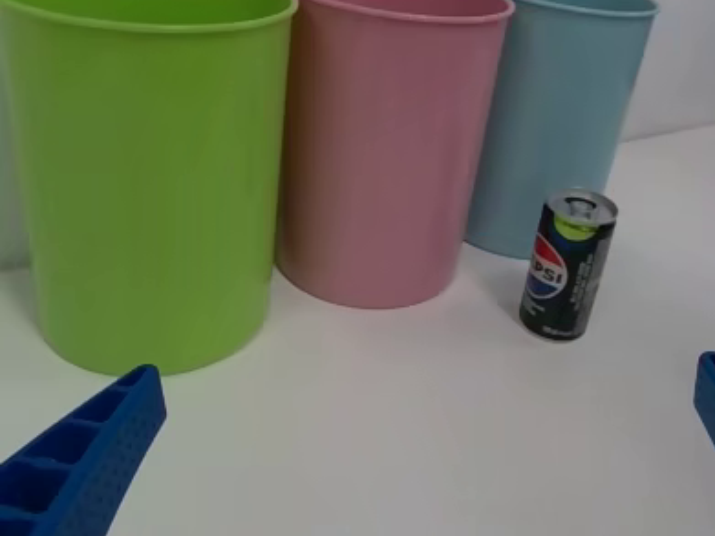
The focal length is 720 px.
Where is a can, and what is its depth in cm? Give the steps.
Location: (571, 249)
Endpoints: (548, 336), (585, 191)
Size in pixels = √((585 - 548)² + (336 - 191)²) = 150 px
Physical size ≈ 11.0 cm
Distance = focal length · physical size / size in pixels = 720 · 11.0 / 150 = 52.8 cm
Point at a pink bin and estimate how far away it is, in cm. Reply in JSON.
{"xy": [384, 103], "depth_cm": 46.1}
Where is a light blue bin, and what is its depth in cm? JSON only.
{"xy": [567, 66], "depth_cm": 55.8}
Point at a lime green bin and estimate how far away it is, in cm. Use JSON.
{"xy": [147, 139], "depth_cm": 37.9}
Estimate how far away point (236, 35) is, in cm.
37.3
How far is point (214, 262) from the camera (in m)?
0.427
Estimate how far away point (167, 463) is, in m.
0.383
